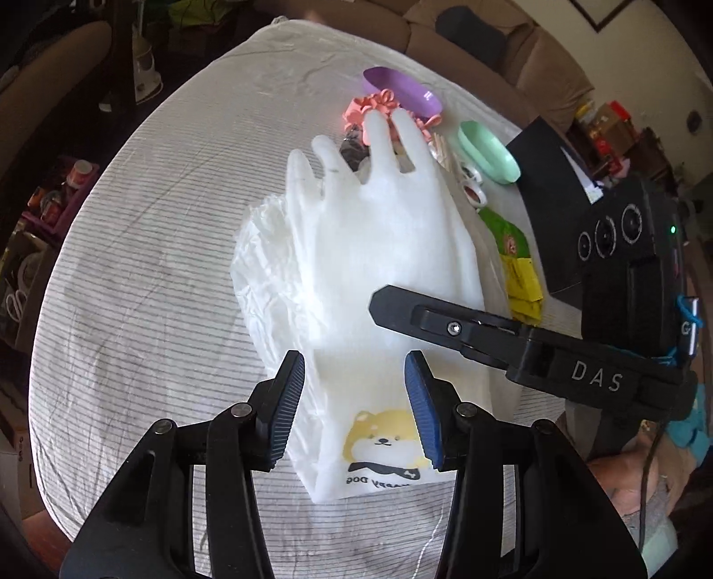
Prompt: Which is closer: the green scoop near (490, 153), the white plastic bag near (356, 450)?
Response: white plastic bag

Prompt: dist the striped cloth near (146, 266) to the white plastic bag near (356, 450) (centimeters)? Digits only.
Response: 18.6

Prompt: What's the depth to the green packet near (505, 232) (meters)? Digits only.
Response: 0.323

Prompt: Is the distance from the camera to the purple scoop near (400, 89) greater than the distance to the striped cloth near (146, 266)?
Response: Yes.

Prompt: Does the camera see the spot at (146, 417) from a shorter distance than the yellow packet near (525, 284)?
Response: Yes.

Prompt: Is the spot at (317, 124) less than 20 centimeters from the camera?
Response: No.

